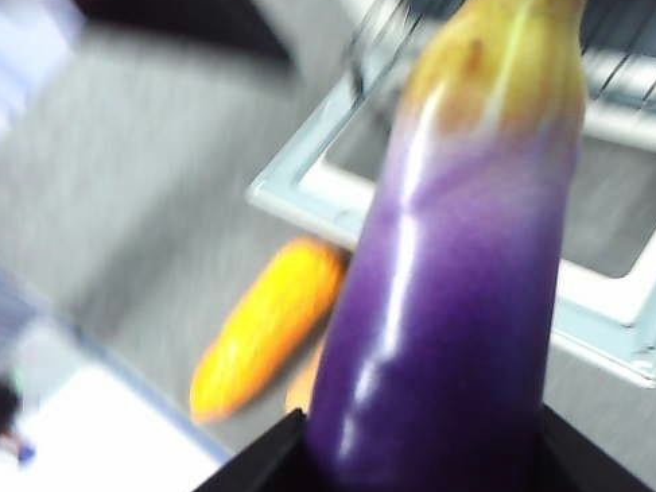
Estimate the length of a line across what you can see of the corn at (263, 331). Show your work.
Physical size ≈ 4.8 cm
Edges: (233, 309), (293, 354)
Size in the image = √((293 - 233)² + (354 - 309)²) = 75 px
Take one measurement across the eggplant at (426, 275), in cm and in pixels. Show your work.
Physical size ≈ 3.5 cm
Edges: (350, 266), (555, 292)
Size in the image = √((555 - 350)² + (292 - 266)²) = 207 px
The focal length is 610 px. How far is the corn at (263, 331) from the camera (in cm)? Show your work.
Depth = focal length × physical size / size in the image = 610 × 4.8 / 75 = 39.0 cm
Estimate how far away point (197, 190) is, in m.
0.52
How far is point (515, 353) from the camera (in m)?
0.10
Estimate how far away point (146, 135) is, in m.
0.58
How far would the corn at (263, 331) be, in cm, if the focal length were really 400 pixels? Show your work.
Depth = focal length × physical size / size in the image = 400 × 4.8 / 75 = 25.6 cm
